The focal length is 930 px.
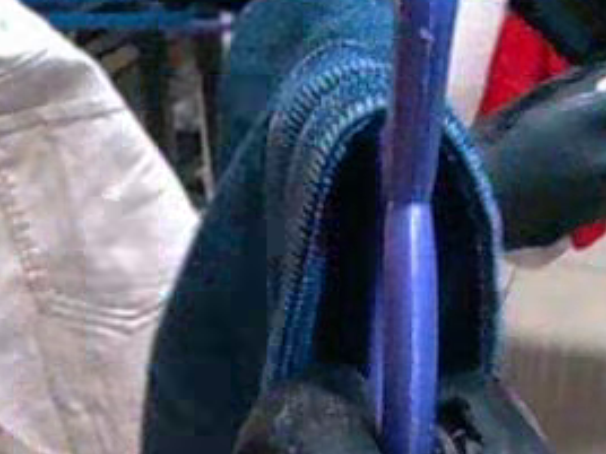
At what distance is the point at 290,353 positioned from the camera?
0.303 feet

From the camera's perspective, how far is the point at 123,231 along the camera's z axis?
0.593 metres

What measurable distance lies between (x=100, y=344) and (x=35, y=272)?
0.063 metres

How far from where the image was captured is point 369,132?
0.312 feet

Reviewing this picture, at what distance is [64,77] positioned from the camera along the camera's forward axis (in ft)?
1.819

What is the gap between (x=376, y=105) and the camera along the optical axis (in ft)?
0.313

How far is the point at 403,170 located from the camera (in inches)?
3.03

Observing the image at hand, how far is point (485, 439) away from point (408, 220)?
0.063 feet

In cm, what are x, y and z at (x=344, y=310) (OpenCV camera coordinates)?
(0.4, 0.9, 9.4)

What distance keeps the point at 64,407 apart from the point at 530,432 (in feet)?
1.953

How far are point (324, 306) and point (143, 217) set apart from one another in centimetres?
51.1

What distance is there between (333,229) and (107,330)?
1.741ft

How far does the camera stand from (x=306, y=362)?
0.296ft

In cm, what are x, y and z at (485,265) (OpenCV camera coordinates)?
(1.8, 0.4, 9.2)

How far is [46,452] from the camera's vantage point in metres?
0.638

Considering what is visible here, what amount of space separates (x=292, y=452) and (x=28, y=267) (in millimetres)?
550

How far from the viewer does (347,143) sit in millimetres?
96

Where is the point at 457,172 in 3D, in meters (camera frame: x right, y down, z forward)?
(0.015, -0.005, 0.088)
